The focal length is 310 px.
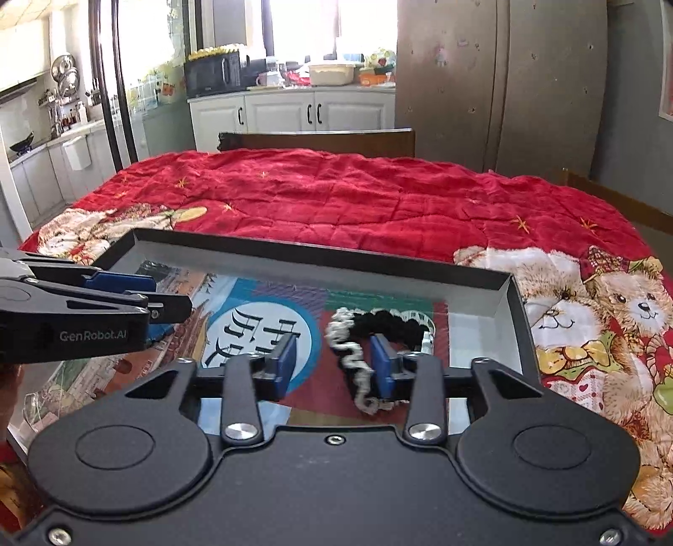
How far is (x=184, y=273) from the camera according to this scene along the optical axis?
0.244 metres

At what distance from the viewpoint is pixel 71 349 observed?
85 mm

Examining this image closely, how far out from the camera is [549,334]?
0.617ft

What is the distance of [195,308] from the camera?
21.4cm

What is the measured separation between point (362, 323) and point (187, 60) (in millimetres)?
2226

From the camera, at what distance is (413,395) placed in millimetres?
71

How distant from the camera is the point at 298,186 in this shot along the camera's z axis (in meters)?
0.385

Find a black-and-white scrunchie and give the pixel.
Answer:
[361,336]

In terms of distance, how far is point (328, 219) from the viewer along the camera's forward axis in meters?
0.325

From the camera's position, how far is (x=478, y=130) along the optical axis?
1082 millimetres

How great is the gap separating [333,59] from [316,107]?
48.3 centimetres

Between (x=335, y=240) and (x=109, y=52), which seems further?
(x=109, y=52)

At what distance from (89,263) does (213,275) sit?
0.184 meters

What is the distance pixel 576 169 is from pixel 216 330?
4.769ft

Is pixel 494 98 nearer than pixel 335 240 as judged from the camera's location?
No

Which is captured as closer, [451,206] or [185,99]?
[451,206]

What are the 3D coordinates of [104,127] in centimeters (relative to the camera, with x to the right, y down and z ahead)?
(-179.0, -106.9, 177.4)

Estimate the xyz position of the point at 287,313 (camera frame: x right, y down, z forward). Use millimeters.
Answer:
(-32, 33, 209)
